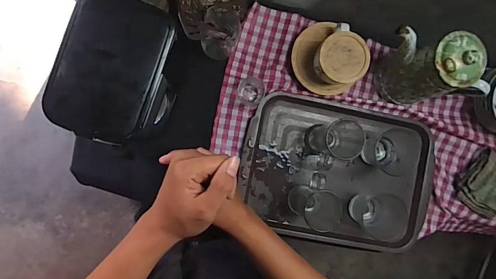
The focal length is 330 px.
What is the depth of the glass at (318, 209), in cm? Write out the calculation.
Opposite edges: (288, 206), (342, 206)
True span: about 11.0 cm
Span in pixels = 342 - 288 = 54 px
Depth = focal length * true span / span in pixels = 330 * 11.0 / 54 = 67.2 cm
